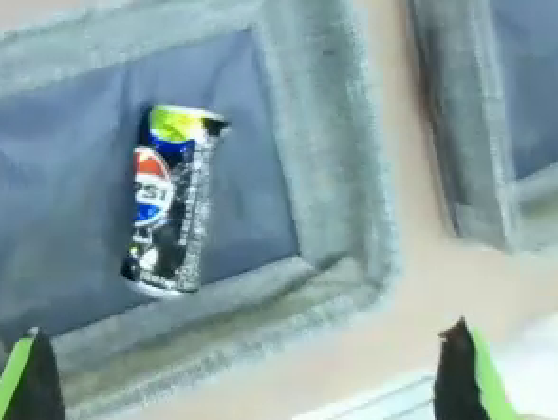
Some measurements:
(1) The can located at (177, 139) — how long is it in m? Digits only.
Solution: 0.112
(2) Tell me the width of the can located at (177, 139) in the real world. Use m. Digits only.
Solution: 0.043
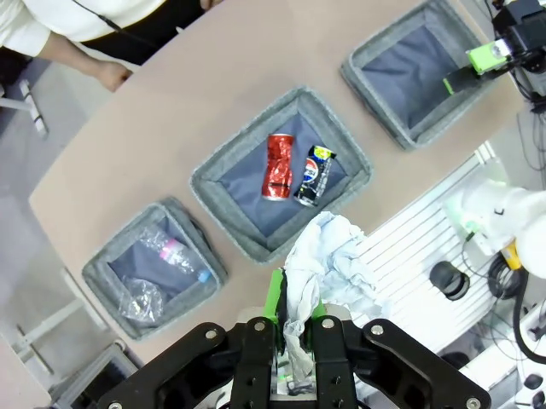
(3) The red can located at (275, 189) — how long is it in m? Digits only.
Solution: 0.125
(4) Tell me the width of the red can located at (275, 189) in the real world. Use m. Digits only.
Solution: 0.044
